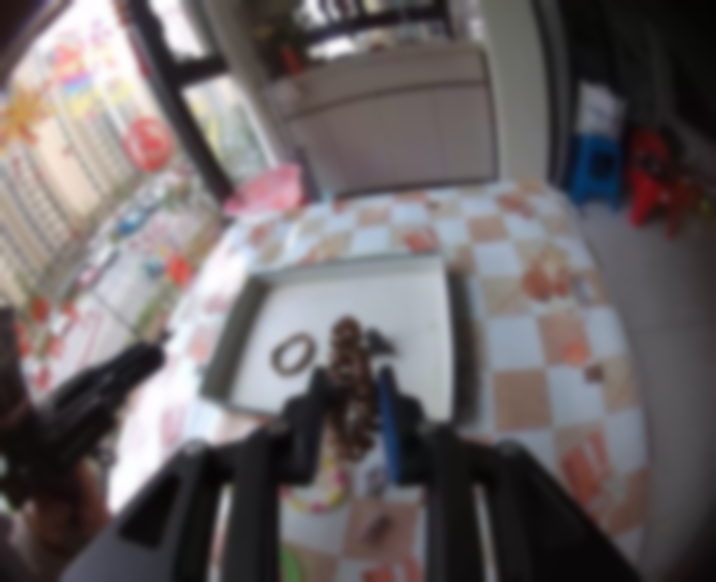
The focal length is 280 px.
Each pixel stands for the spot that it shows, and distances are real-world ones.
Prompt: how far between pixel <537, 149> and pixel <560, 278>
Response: Just about 1198 mm.

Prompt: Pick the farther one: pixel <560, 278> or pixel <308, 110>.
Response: Pixel <308, 110>, by depth.

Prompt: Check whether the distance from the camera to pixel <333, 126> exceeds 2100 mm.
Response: no

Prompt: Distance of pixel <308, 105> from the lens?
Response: I'd estimate 1158 mm.

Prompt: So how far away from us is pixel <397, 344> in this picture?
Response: I'd say 303 mm.

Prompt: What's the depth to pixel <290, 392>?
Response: The camera is 303 mm from pixel <290, 392>.

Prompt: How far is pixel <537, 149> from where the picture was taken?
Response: Pixel <537, 149> sits about 964 mm away.

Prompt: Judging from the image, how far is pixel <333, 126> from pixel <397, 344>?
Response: Just about 1392 mm.

